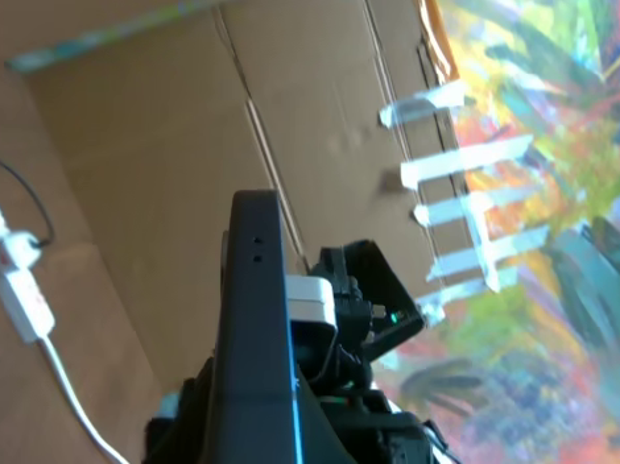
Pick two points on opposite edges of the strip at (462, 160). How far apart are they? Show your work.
Physical span ≈ 31.4 cm
Edges: (401, 178), (531, 141)
Span in pixels = √((531 - 401)² + (178 - 141)²) = 135 px
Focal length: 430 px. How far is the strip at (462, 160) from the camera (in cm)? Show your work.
Depth = focal length · physical span / span in pixels = 430 · 31.4 / 135 = 100.0 cm
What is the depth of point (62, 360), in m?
0.670
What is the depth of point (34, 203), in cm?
76.1
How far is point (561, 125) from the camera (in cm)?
97.3
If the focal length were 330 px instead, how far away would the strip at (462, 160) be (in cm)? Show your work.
Depth = focal length · physical span / span in pixels = 330 · 31.4 / 135 = 76.8 cm
